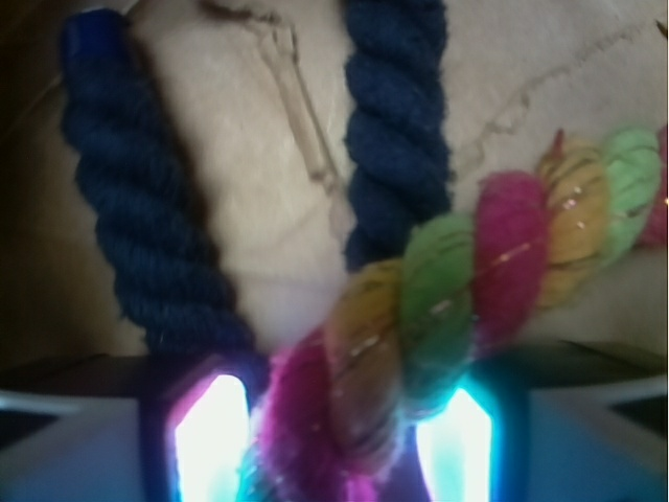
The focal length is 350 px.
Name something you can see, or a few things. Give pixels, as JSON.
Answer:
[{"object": "multicolored rope", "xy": [450, 293]}, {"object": "dark navy twisted rope", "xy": [158, 229]}]

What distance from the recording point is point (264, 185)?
8.3cm

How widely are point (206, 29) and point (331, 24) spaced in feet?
0.101

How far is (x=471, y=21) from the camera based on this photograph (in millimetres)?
77

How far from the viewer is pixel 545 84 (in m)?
0.077

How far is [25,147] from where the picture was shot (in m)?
0.087

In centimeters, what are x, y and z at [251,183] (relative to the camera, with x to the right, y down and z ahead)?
(-1.6, -1.8, 8.4)

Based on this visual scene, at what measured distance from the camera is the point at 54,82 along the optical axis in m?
0.085

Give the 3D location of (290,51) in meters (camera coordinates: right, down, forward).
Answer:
(-0.007, -0.049, 0.080)

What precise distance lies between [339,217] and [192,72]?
5.1 centimetres

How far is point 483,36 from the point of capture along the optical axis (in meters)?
0.077

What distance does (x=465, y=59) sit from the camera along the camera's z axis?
0.078 m

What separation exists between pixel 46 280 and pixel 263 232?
0.063m

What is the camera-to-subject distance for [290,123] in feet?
0.268

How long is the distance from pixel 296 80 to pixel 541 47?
0.059 meters
